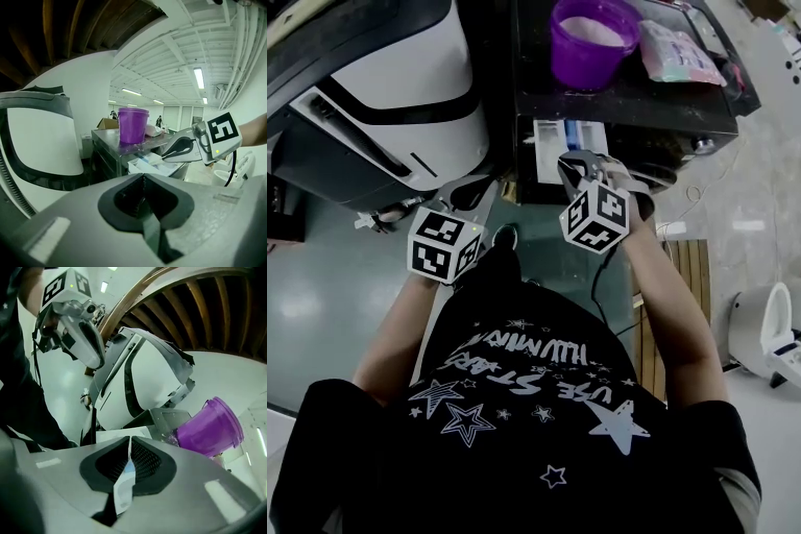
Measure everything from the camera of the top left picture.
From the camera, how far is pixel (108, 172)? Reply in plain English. The range from the camera to pixel (108, 172) is 37.0 centimeters.
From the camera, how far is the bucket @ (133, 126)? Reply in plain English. The range from the camera to the bucket @ (133, 126) is 36.0 centimeters.
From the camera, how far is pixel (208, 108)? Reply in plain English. The range from the camera to pixel (208, 108) is 360.2 centimeters.
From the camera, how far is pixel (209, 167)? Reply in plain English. The range from the camera to pixel (209, 167) is 171.3 centimeters.
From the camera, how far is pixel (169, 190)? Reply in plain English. The range from the camera to pixel (169, 190) is 5.8 centimeters.
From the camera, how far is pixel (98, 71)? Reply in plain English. The range from the camera to pixel (98, 71) is 126.5 centimeters.
